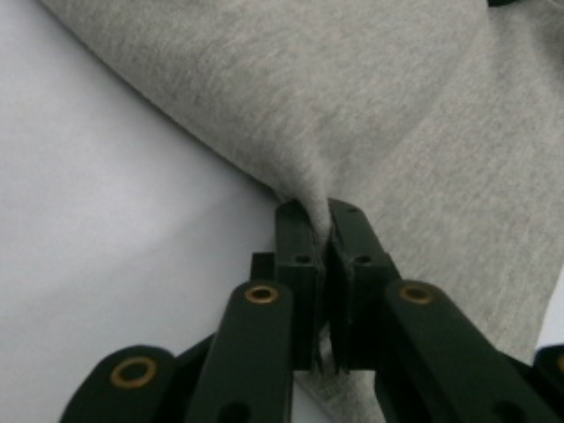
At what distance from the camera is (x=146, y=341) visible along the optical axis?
0.092 m

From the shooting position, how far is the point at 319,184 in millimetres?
98

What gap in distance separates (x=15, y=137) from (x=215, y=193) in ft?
0.180

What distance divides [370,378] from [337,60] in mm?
104

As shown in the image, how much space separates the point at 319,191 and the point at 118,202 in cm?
5.4

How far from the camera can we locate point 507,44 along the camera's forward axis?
20.1 cm

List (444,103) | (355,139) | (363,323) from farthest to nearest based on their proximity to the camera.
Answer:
1. (444,103)
2. (355,139)
3. (363,323)

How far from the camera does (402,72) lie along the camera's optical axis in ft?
0.499

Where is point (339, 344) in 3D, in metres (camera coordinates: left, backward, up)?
(-0.012, -0.080, -0.027)

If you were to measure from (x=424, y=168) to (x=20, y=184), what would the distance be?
0.403 ft

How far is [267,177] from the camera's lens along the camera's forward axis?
0.326ft

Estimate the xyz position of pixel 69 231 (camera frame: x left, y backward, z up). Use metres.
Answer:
(0.053, -0.096, -0.005)

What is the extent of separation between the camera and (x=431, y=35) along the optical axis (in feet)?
0.554

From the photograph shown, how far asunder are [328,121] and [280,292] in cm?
7.1

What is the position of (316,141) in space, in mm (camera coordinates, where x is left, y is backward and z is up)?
(-9, -103, 19)

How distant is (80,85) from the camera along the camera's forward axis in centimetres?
10.7

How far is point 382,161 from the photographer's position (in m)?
0.128

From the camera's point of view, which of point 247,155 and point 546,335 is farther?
point 546,335

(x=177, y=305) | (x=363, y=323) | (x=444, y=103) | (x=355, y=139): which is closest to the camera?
(x=363, y=323)

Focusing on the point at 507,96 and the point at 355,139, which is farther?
the point at 507,96

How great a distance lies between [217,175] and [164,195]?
0.018 meters

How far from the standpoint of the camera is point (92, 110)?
0.368ft

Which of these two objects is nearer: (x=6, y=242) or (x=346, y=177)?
(x=6, y=242)
